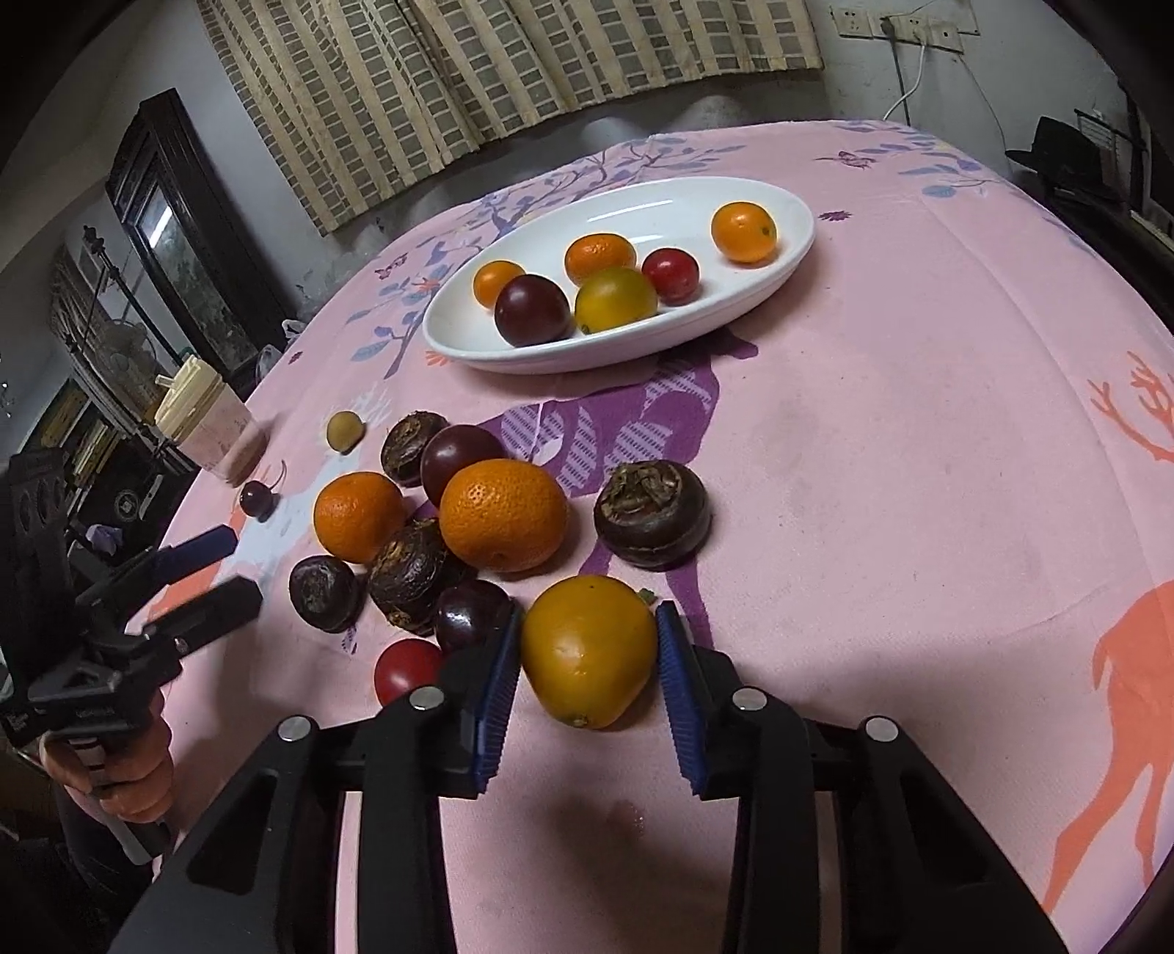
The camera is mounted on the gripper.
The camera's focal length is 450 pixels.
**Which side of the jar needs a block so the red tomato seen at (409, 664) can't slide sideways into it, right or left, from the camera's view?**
right

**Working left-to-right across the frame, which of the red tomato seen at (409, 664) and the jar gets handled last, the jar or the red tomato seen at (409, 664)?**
the red tomato

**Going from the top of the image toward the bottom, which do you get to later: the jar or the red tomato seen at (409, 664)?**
the red tomato

